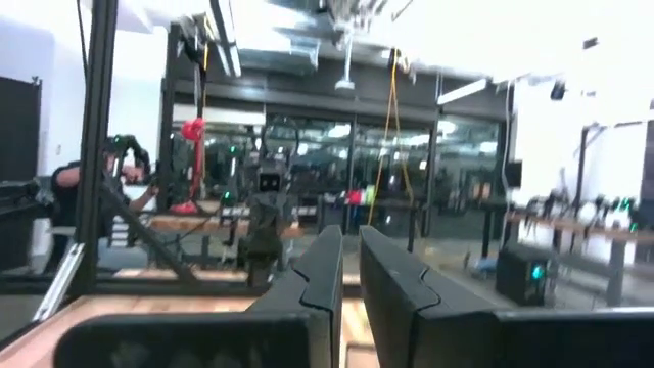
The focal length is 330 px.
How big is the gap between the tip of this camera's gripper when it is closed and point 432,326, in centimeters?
5.3

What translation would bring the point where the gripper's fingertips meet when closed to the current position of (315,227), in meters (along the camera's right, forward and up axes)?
(-0.028, 0.551, -0.070)

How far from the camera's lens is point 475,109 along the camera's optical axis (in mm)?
4772

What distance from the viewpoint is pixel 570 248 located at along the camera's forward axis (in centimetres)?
326.1

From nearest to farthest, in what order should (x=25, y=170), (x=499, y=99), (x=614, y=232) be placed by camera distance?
(x=614, y=232), (x=25, y=170), (x=499, y=99)

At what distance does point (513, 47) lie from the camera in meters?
3.679

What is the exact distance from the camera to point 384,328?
8.1 cm

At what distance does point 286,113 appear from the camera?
4415 mm

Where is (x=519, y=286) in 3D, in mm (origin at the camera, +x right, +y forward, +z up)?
(1784, 3022, -952)

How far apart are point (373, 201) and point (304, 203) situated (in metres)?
3.846

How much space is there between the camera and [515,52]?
377.6 cm

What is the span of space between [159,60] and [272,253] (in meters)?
3.808

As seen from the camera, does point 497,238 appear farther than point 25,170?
Yes

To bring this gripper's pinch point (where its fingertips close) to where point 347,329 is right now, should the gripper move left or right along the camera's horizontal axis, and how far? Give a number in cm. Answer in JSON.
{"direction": "right", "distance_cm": 3.3}

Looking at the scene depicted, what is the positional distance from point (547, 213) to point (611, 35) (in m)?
1.698

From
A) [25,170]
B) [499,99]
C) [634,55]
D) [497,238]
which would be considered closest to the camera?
[25,170]

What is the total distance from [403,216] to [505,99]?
7.445 ft

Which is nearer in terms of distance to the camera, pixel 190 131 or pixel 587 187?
pixel 190 131

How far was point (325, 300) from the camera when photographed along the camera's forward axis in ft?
0.202

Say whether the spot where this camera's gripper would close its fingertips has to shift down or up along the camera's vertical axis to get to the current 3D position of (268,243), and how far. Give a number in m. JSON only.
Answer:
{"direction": "down", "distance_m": 0.118}

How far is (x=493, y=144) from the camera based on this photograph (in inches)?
189.29

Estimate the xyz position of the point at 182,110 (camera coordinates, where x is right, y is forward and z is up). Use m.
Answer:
(-1.425, 3.343, 0.718)

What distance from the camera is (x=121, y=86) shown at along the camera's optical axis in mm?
3680

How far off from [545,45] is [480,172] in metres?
1.832

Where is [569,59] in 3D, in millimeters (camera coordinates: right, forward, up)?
(2571, 3458, 1283)

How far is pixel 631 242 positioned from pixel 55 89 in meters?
5.217

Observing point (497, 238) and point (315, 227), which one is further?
point (497, 238)
